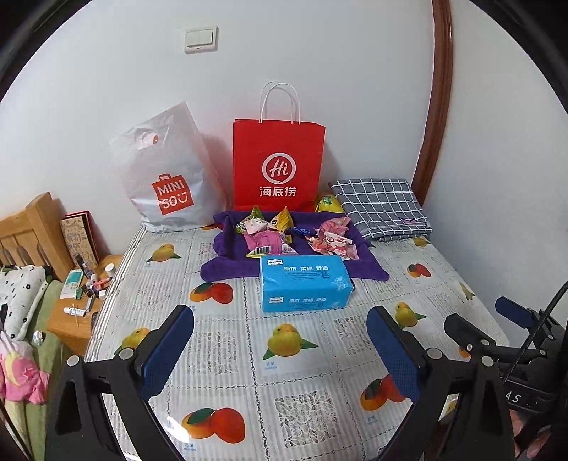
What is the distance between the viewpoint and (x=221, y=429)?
19.7cm

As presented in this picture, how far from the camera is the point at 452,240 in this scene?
0.614 meters

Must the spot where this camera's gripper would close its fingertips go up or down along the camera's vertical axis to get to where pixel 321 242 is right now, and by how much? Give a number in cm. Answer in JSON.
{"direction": "up", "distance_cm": 4.4}

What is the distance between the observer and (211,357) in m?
0.283

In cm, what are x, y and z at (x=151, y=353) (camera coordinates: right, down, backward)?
(-5.0, 4.1, -6.7)

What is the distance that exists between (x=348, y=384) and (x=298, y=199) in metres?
0.463

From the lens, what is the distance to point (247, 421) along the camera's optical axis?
0.213 m

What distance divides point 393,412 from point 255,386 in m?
0.209

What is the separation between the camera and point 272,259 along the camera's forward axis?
0.393 meters

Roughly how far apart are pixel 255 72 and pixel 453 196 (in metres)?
0.763

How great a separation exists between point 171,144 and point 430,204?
2.911 feet

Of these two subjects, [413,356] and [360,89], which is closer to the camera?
[413,356]

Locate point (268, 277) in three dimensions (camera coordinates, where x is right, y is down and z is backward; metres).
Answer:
(-0.018, 0.051, -0.355)

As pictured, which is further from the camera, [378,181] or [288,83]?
[378,181]

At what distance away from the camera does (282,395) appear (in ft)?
0.813

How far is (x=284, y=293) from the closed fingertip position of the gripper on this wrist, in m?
0.218

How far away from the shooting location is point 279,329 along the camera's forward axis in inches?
13.40

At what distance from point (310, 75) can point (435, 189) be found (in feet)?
2.004

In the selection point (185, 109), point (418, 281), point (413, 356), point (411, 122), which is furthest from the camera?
point (411, 122)

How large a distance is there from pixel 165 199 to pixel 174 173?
0.077m

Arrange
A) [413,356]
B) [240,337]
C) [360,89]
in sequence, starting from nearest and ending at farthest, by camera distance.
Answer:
[413,356] → [240,337] → [360,89]

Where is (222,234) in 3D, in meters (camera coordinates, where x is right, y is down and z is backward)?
(-0.130, -0.027, -0.481)

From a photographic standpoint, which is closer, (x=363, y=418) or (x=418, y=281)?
(x=363, y=418)

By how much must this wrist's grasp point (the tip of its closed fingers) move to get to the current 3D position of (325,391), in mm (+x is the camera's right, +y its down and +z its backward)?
(64, 170, -123)

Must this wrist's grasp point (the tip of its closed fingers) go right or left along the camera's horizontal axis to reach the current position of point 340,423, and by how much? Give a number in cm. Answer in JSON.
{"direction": "right", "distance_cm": 8.1}

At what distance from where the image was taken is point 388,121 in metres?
0.584

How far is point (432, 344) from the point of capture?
0.307 meters
